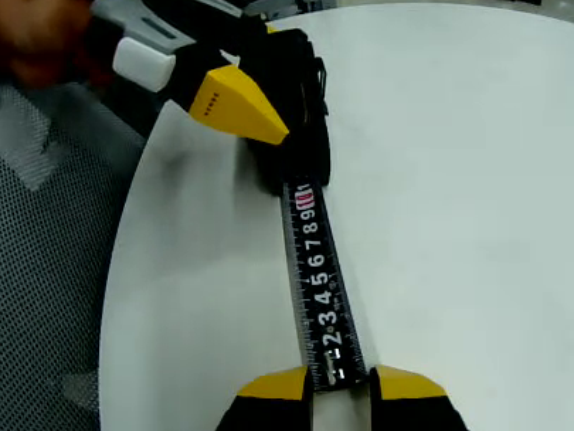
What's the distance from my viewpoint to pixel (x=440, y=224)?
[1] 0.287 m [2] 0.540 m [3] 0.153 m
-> [3] 0.153 m
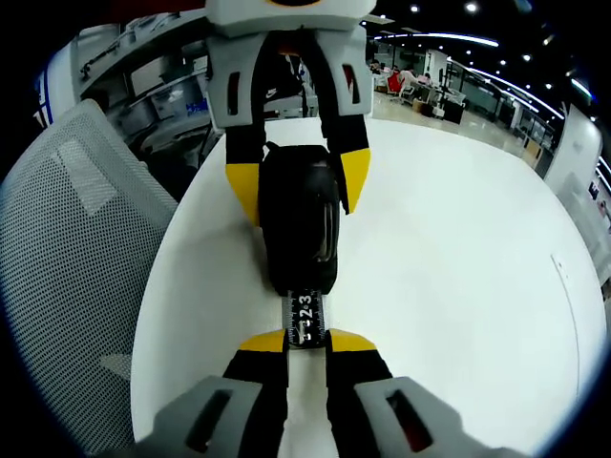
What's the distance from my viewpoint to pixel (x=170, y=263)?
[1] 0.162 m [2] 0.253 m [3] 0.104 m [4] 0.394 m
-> [1] 0.162 m
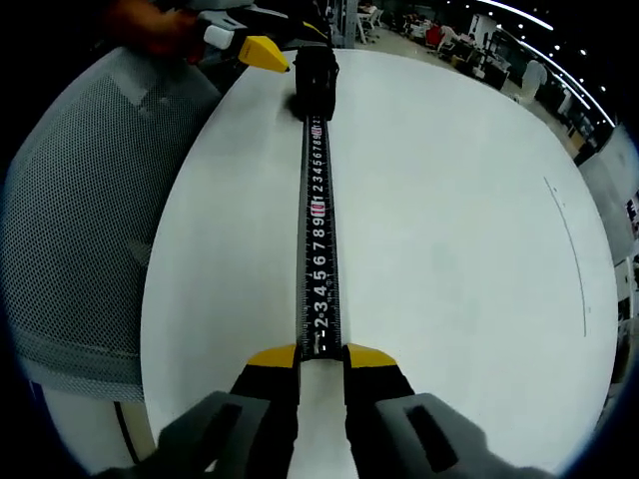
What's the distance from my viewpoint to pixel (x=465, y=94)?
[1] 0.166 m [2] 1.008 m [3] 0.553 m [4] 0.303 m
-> [4] 0.303 m
